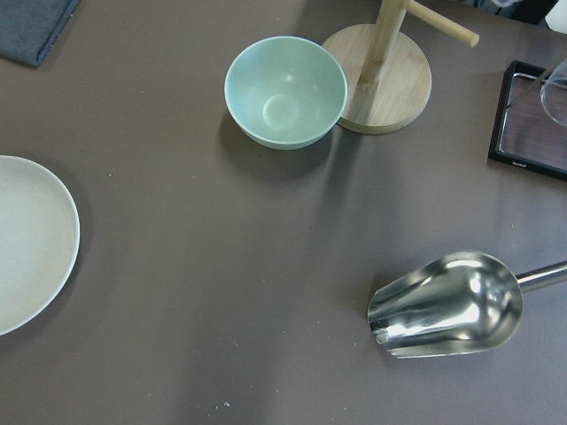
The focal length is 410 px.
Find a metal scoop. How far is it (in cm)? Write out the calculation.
Position in the image: (457, 305)
Endpoints: (464, 251), (472, 352)
Span in the image = sqrt((472 - 464)^2 + (352 - 251)^2) = 101 px
True span ≈ 10.0 cm
Distance from the camera = focal length * true span / span in the image = 410 * 10.0 / 101 = 40.6 cm
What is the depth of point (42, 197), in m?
0.473
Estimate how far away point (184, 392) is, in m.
0.420
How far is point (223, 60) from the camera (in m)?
0.536
